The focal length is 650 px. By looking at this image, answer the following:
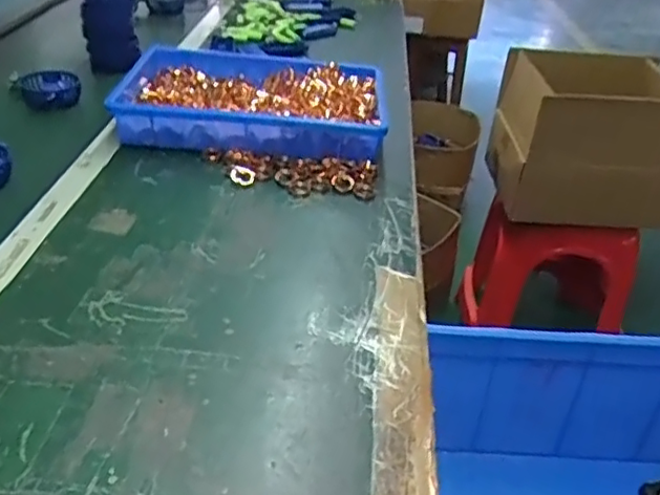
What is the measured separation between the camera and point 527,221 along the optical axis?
133.2 cm

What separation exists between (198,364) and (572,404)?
1.916 feet

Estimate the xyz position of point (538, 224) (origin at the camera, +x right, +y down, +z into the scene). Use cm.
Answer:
(43.0, -4.6, 133.4)

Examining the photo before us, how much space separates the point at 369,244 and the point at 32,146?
0.700 metres

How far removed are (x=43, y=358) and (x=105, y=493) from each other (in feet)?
0.491

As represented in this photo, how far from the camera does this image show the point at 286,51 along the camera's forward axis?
4.063ft

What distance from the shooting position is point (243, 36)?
1253 millimetres

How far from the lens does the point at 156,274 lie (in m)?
0.645

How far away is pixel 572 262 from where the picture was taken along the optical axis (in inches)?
60.83

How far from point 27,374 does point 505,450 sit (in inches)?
26.62

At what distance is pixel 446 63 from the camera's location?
2508 mm

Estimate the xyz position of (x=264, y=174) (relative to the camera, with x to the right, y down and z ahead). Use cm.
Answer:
(-8.3, -9.3, 82.4)

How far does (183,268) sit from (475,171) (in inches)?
75.61

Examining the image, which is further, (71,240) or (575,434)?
(575,434)

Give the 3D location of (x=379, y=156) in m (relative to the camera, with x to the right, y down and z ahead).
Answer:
(0.065, -0.119, 0.850)

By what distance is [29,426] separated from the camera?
1.576ft

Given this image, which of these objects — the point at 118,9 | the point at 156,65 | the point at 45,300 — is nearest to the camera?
the point at 45,300

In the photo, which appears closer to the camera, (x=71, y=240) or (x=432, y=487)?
(x=432, y=487)

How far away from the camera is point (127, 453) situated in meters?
0.468

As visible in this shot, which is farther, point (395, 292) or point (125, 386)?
point (395, 292)

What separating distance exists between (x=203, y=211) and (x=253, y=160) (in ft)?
0.427

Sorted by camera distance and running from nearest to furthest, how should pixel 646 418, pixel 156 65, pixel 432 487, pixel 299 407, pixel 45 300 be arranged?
1. pixel 432 487
2. pixel 299 407
3. pixel 45 300
4. pixel 646 418
5. pixel 156 65

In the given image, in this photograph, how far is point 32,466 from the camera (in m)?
0.453
